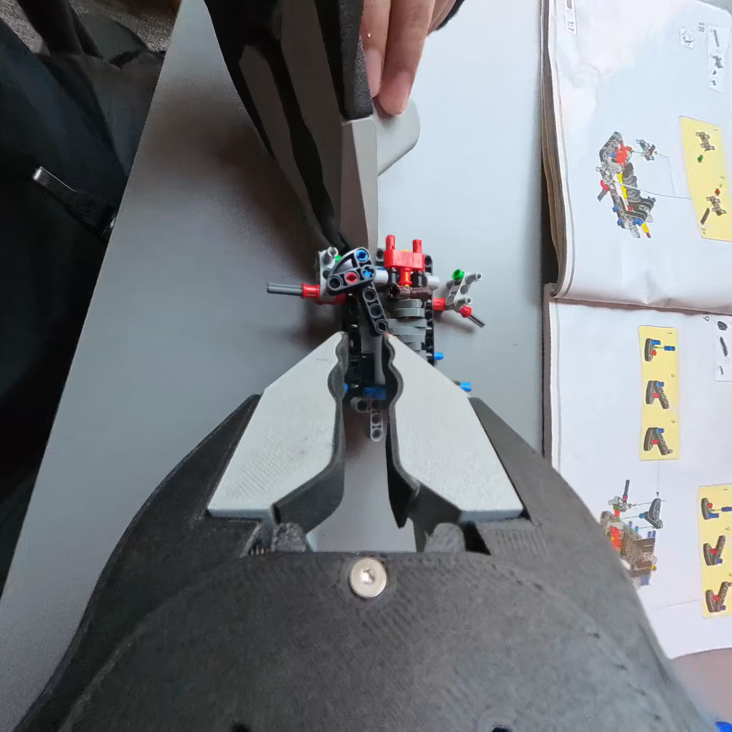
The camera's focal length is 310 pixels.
Find out if the surface at [15, 286] is farther than 10 inches from the camera
Answer yes or no.
No.
What's the distance to the black curved beam located at [358, 283] from the camera position, in inches? Roughly is fine.
6
Of the open instruction booklet located at [633, 376] and the grey table located at [190, 336], which one is farther from the camera?
open instruction booklet
Work out whether the surface at [643, 249] or the surface at [422, 19] is the more distant one.
surface at [643, 249]
In this image, is the surface at [27, 535] over 10 inches away from the camera? Answer yes or no.
No.
